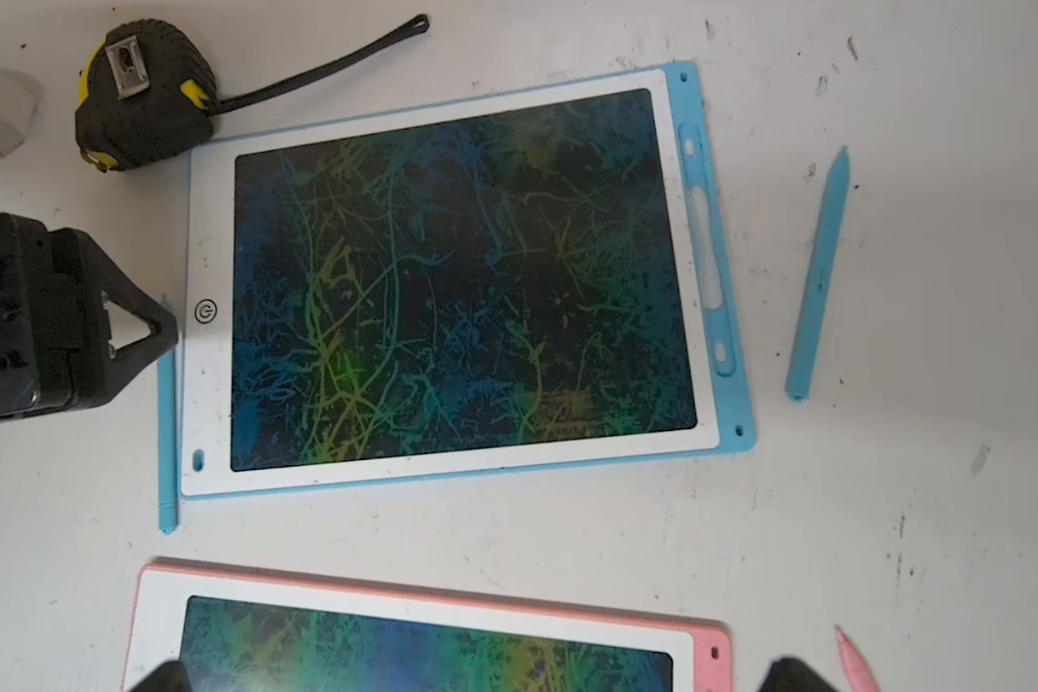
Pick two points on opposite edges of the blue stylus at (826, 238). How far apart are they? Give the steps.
Actual size ≈ 11.9 cm
Edge pixels: (795, 399), (844, 148)
Apparent size = √((844 − 795)² + (399 − 148)²) = 256 px
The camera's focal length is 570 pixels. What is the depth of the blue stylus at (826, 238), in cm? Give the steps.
Depth = focal length × actual size ÷ apparent size = 570 × 11.9 ÷ 256 = 26.5 cm
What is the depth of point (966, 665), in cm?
23.1
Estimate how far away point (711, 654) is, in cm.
24.4
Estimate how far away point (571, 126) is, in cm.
30.0
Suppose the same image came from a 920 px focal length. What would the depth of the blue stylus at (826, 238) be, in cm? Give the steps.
Depth = focal length × actual size ÷ apparent size = 920 × 11.9 ÷ 256 = 42.8 cm
